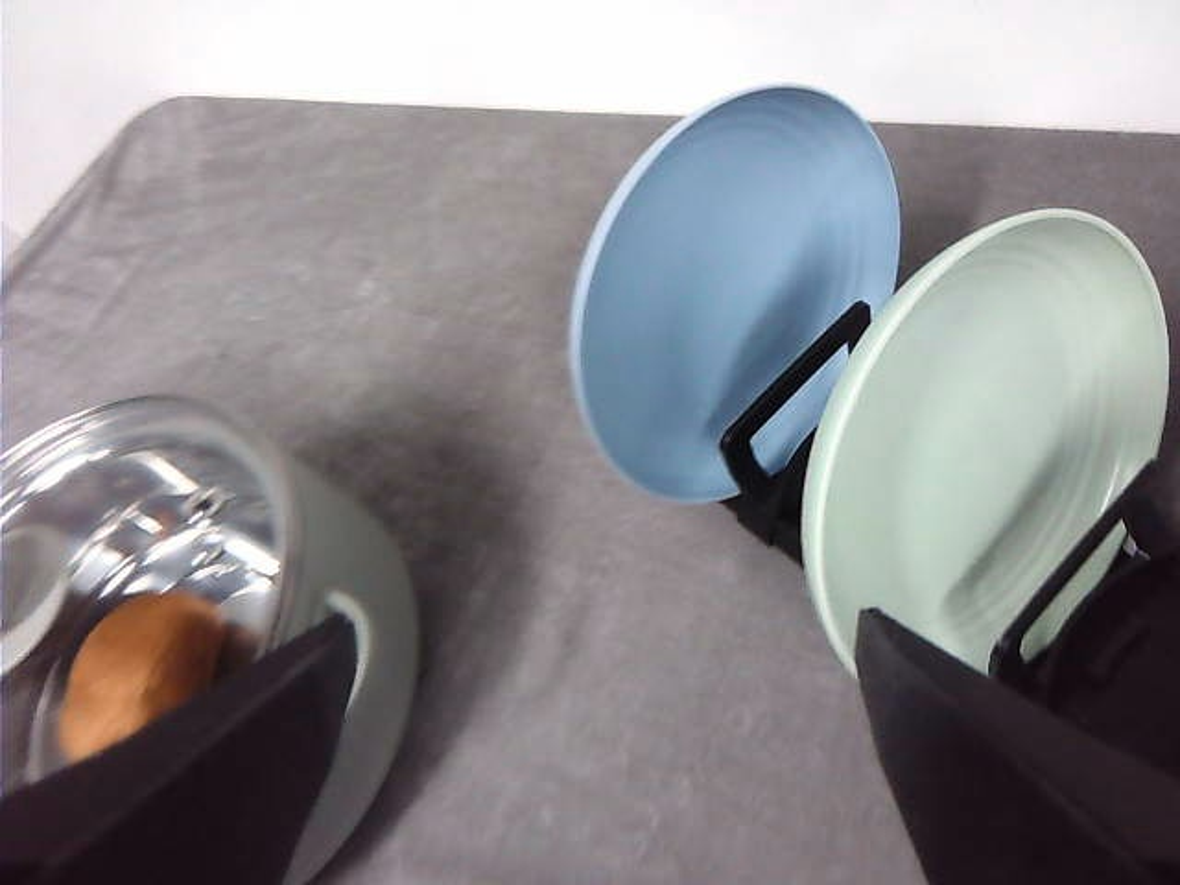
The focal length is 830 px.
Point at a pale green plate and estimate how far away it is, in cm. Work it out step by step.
Location: (998, 404)
Endpoints: (824, 628), (1129, 243)
Span in pixels = sqrt((1129 - 824)^2 + (628 - 243)^2) = 491 px
True span: about 19.0 cm
Depth = focal length * true span / span in pixels = 830 * 19.0 / 491 = 32.1 cm
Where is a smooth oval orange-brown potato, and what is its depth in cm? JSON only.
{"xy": [144, 659], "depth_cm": 40.3}
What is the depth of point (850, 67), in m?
0.564
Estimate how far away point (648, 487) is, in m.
0.406
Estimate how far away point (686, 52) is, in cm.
60.5
